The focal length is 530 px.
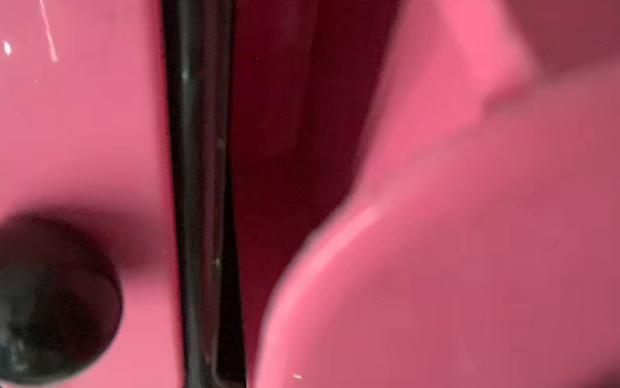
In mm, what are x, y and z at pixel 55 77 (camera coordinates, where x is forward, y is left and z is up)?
(93, 38, 15)

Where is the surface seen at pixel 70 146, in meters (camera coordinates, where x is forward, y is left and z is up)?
(0.102, 0.040, 0.006)

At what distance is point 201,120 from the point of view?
10.4 cm

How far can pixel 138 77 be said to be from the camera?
0.09 metres

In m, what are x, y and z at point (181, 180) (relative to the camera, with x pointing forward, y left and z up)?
(0.114, 0.025, 0.001)

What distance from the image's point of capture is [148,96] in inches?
3.82

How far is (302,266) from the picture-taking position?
4.6 centimetres

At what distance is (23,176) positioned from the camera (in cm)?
10.6

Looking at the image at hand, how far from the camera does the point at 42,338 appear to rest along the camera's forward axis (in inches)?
4.02

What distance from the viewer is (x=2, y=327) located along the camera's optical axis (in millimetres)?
100

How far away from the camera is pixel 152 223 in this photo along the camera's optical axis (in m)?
0.12

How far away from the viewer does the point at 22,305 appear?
0.10 meters
